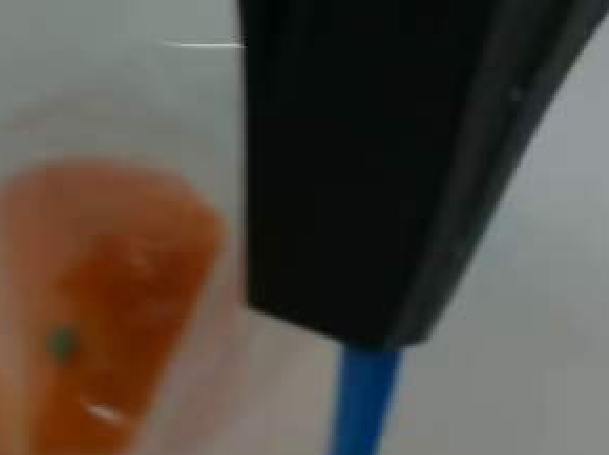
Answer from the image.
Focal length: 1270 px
What is the depth value of the point at [133, 143]? (Unit: centimetres) Just the number.
42.7
Tell me the distance from the viewpoint to the point at [238, 342]. (Unit: centimetres) Just the number.
33.3
How far is the point at [544, 424] to the point at [133, 143]? (Unit: centimetres) Just the number.
17.5
Along the viewing direction, how far away is the point at [208, 430]? (Unit: centimetres) Just the number.
32.5
Is the camera closer to the point at [544, 258] than to the point at [376, 271]?
No.
Given the point at [544, 424] and the point at [51, 17], return the one closer to the camera.
point at [544, 424]
how far between the point at [238, 342] and the point at [208, 430]
(Unit: centimetres) Just the number.
2.5
Give me the direct distance from the point at [376, 271] to the point at [544, 258]. (Unit: centimetres) Just the number.
20.5
